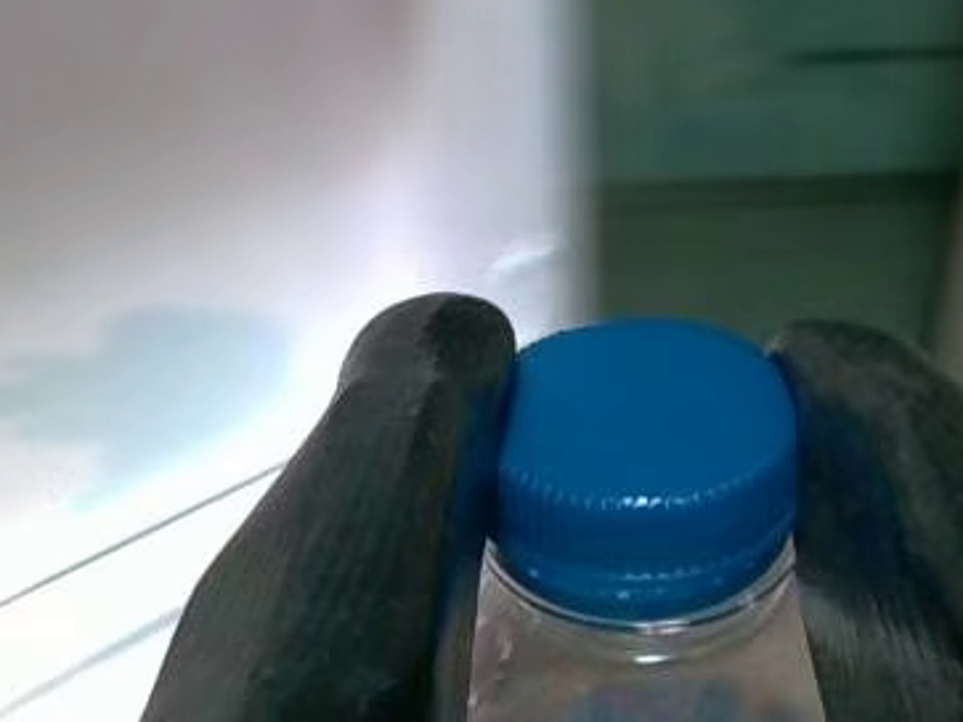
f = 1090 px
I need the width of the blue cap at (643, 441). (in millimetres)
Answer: 23
